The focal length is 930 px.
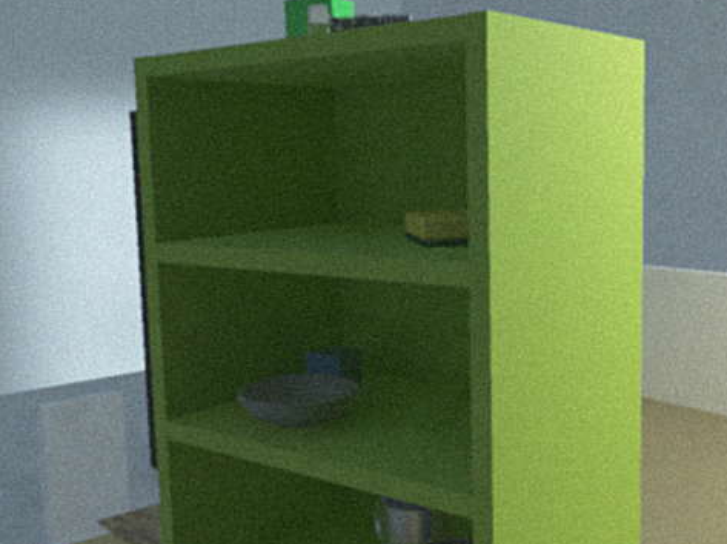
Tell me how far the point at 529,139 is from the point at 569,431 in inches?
9.54

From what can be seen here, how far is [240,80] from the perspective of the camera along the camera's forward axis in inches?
36.42

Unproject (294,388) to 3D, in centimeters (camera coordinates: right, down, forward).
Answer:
(-6.9, 11.6, 93.0)

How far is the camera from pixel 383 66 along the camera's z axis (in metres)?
0.811

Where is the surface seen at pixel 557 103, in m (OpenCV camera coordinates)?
(0.147, -0.128, 0.698)

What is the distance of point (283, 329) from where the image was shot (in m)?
1.011

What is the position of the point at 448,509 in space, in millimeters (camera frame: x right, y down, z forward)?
(63, 177, 688)

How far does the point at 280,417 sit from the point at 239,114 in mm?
314

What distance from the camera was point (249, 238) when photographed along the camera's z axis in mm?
895

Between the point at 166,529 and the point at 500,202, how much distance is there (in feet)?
1.632

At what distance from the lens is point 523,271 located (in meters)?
0.674

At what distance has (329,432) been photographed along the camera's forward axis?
0.840 meters

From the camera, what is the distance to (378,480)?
0.729 metres

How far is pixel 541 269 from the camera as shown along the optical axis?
2.278 ft

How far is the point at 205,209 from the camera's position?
91.8 cm

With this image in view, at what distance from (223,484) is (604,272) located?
1.470 ft
